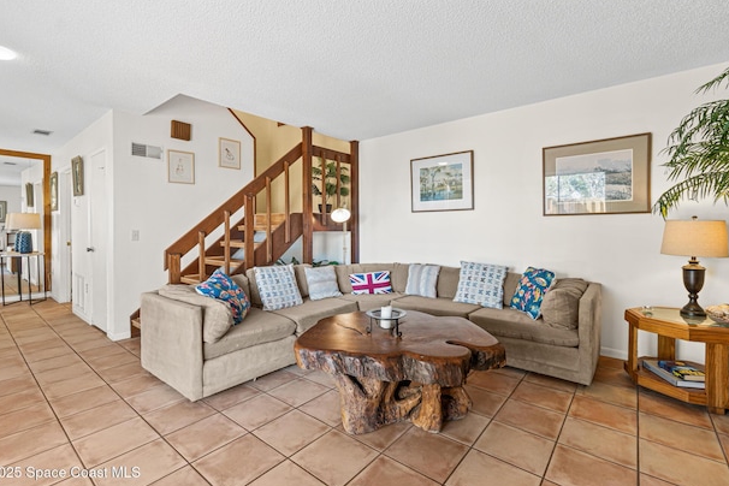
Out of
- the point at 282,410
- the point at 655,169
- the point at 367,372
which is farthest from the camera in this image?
the point at 655,169

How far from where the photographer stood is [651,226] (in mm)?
3008

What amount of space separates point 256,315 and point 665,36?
3570 mm

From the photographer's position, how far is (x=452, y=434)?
2042 mm

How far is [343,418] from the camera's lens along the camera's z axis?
83.5 inches

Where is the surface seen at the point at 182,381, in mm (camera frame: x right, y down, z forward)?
(-1270, 968, 2461)

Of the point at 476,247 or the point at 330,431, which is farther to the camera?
the point at 476,247

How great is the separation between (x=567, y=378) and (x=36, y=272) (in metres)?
8.60

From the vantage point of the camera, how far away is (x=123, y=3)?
190cm

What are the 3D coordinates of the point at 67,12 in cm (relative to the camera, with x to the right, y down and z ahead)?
(-171, -133, 201)

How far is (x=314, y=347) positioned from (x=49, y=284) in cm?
640

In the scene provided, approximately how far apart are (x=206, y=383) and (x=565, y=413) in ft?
7.84

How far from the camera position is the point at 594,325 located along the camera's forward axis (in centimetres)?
267

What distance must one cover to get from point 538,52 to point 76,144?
560 cm

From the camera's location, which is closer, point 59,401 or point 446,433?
point 446,433

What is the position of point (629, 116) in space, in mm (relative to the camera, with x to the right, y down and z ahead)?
(2301, -1101, 3065)

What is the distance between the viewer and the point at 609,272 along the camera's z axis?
320 cm

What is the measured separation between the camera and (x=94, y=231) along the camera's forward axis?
4.17m

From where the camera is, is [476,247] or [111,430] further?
[476,247]

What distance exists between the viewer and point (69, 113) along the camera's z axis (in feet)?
12.7

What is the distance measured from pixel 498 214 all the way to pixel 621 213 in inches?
42.3

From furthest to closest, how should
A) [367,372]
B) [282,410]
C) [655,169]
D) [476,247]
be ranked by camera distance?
[476,247] → [655,169] → [282,410] → [367,372]

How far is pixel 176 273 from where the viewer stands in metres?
3.60
